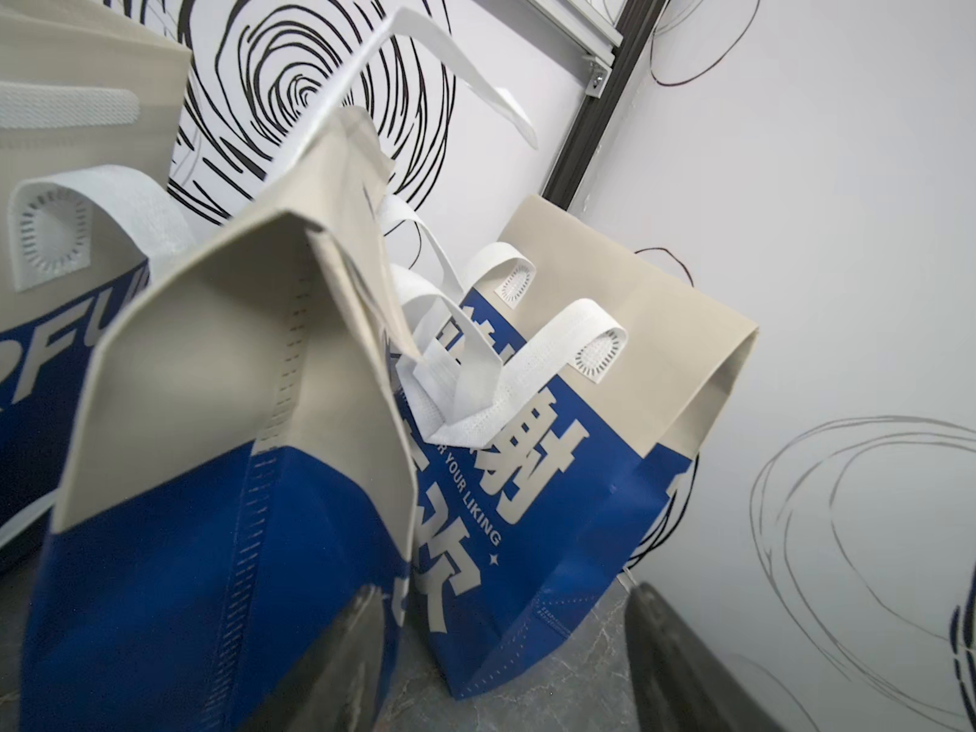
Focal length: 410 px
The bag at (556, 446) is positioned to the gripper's right.
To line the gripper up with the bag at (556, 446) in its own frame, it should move 3.0 centimetres right and 4.5 centimetres down.
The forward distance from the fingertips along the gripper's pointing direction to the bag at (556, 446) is 11.6 centimetres.
